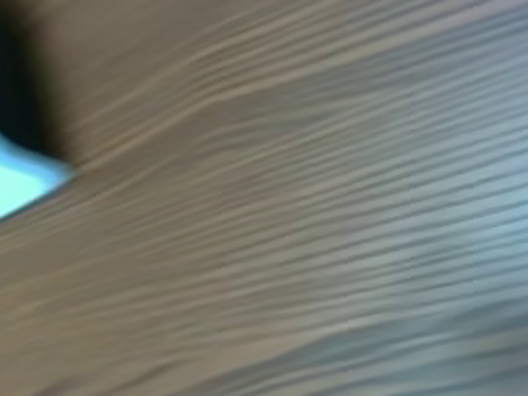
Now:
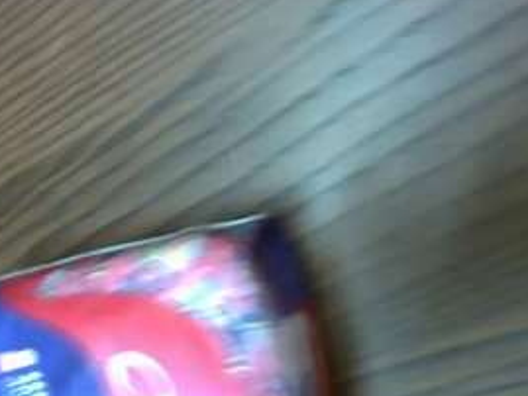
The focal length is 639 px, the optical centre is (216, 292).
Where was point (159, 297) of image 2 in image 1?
out of view
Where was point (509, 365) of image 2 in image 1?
out of view
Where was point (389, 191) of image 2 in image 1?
out of view
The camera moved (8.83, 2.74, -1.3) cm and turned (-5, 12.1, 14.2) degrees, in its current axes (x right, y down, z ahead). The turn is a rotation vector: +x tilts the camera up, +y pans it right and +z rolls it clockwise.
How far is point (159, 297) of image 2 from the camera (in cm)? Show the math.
Match in image 1: out of view, so can't triangulate
Depth by eye ~ 17.8 cm
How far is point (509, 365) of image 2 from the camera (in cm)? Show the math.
Match in image 1: out of view, so can't triangulate
Depth by eye ~ 21.1 cm
